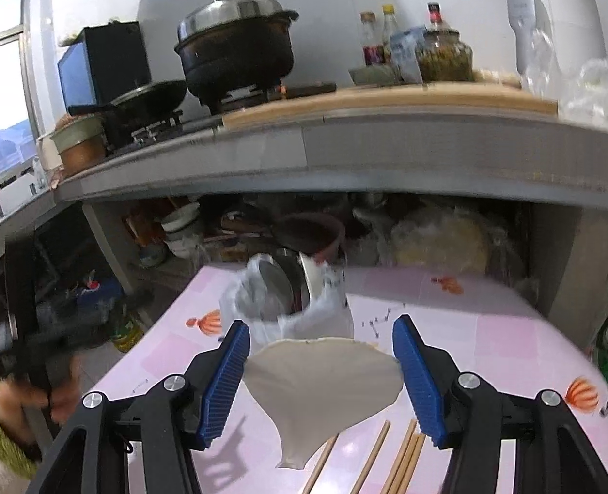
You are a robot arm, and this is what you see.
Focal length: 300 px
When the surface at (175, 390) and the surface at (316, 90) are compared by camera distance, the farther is the surface at (316, 90).
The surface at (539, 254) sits 45.0 centimetres from the camera.
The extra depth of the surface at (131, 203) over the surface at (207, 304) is 49.5 centimetres.
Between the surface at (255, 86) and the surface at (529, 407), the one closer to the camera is the surface at (529, 407).
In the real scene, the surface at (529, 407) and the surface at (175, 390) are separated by 10.5 centimetres, point to point.
